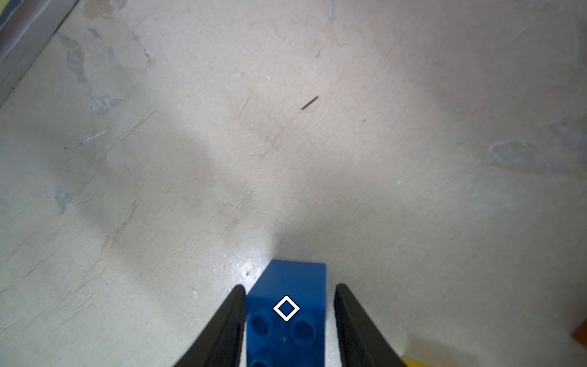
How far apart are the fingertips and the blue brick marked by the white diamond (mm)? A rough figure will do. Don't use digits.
sixteen millimetres
